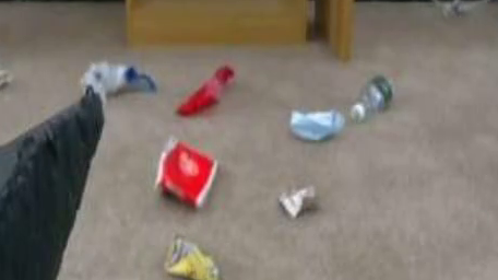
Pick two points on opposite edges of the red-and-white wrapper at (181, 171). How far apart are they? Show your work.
True span: about 10.1 cm
Opposite edges: (159, 161), (210, 185)
Span in the image = sqrt((210 - 159)^2 + (185 - 161)^2) = 56 px
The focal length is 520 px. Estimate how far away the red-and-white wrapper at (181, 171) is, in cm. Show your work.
Distance = focal length * true span / span in the image = 520 * 10.1 / 56 = 93.8 cm
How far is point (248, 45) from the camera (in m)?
1.712
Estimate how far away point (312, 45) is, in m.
1.742
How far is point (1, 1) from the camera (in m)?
1.990
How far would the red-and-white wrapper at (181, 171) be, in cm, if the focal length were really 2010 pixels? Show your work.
Distance = focal length * true span / span in the image = 2010 * 10.1 / 56 = 362.5 cm
